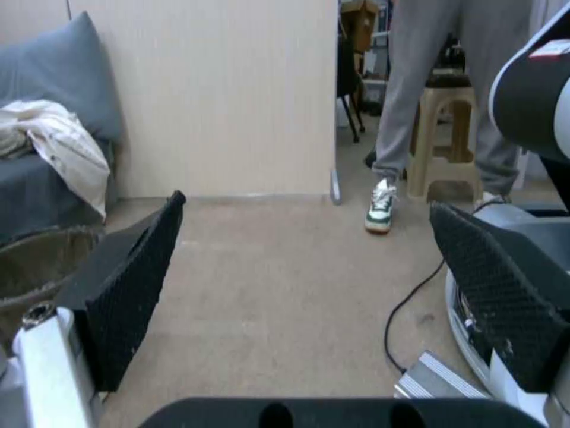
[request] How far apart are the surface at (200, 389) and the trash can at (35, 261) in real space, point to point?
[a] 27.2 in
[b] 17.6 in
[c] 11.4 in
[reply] [b] 17.6 in
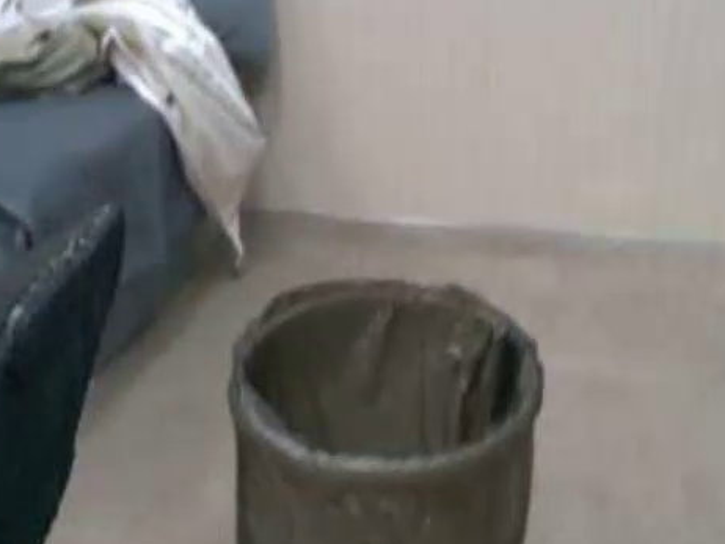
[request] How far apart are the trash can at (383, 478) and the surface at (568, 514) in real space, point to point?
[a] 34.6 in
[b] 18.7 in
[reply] [b] 18.7 in
